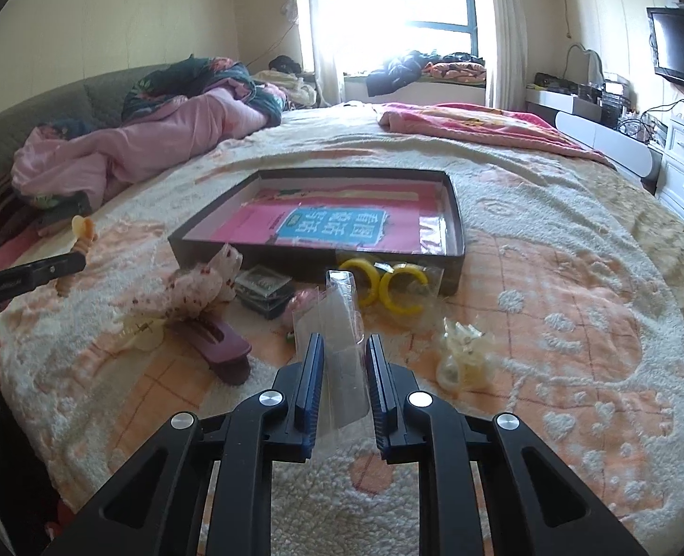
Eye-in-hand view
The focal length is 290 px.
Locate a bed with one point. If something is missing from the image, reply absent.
x=559, y=302
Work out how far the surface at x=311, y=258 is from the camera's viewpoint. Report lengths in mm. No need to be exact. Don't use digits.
Two hundred forty millimetres
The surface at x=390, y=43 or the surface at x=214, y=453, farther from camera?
The surface at x=390, y=43
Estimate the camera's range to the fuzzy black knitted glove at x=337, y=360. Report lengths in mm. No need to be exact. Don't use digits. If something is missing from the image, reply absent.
absent
